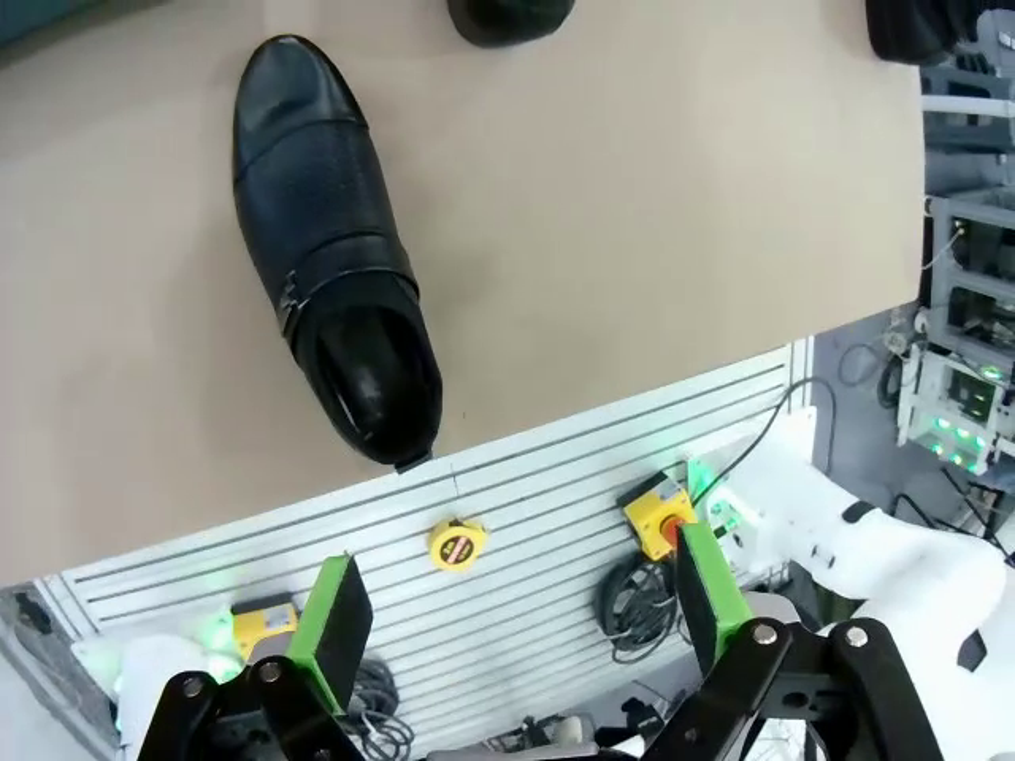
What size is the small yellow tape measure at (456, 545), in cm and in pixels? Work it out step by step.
True size ≈ 6.2 cm
Edge pixels: (428, 545), (482, 545)
Apparent size = 482 - 428 = 54 px
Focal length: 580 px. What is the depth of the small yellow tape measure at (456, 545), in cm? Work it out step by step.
Distance = focal length * true size / apparent size = 580 * 6.2 / 54 = 66.6 cm
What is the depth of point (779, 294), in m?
0.513
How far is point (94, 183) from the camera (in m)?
0.284
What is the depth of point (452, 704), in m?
0.750
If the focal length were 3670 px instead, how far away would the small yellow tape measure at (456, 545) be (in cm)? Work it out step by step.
Distance = focal length * true size / apparent size = 3670 * 6.2 / 54 = 421.4 cm
